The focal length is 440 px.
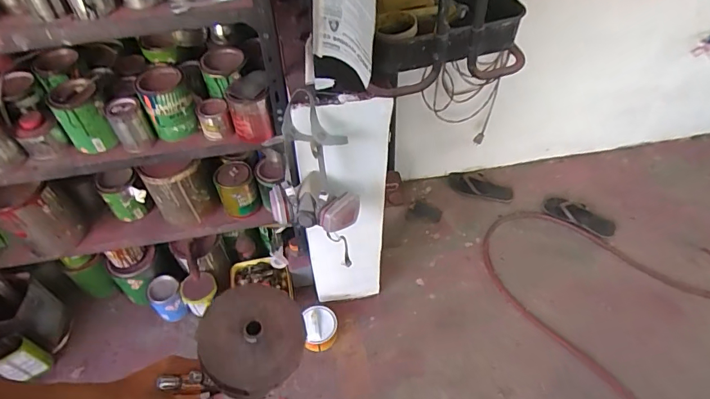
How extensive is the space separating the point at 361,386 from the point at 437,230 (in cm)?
69.2

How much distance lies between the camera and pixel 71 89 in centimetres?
105.3

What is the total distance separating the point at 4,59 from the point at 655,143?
2.495 m

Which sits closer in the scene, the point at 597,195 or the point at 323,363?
the point at 323,363

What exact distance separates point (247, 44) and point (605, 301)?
1511 millimetres

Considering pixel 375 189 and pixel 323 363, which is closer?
pixel 375 189

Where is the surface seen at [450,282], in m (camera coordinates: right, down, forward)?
(0.356, 0.310, 1.640)

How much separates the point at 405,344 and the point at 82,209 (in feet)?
3.644

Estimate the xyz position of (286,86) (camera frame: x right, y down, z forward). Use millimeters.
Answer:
(-154, -254, 990)

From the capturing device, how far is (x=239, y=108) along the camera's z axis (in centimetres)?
100.1

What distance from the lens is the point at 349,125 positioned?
3.131 feet

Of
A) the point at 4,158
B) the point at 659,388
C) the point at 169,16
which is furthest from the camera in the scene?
the point at 659,388

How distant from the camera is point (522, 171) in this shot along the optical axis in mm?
1942

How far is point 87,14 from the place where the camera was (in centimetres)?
85.8

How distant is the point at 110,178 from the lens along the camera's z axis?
1231mm

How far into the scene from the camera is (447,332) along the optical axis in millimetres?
1524

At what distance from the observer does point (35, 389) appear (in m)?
0.475

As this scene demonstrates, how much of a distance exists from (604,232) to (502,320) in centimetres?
59.1

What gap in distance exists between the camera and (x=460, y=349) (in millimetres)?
1477

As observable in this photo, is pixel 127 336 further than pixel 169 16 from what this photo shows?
Yes

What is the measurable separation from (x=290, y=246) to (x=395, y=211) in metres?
0.395

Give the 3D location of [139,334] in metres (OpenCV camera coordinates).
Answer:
(-0.799, 0.501, 1.626)

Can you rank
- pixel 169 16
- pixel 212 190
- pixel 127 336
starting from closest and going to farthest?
1. pixel 169 16
2. pixel 212 190
3. pixel 127 336
